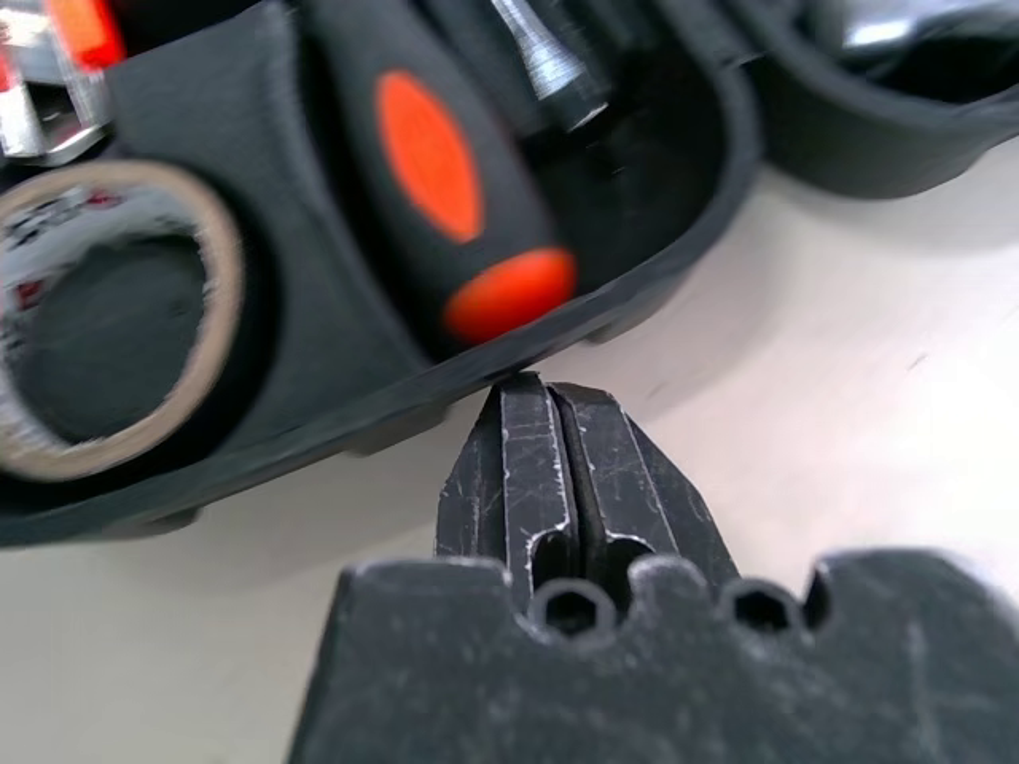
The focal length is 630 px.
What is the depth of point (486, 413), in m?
0.088
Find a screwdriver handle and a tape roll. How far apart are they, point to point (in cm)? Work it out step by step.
Screwdriver handle: at (483, 261), depth ≈ 10.0 cm
Tape roll: at (72, 210), depth ≈ 11.0 cm
Offset in the image plane ≈ 7.3 cm
Depth offset = 11.0 - 10.0 = 1.0 cm
Straight-line distance = √(offset in the image plane² + depth offset²) = √(7.3² + 1.0²) = 7.4 cm
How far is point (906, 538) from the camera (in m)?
0.108
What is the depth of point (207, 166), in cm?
11.1
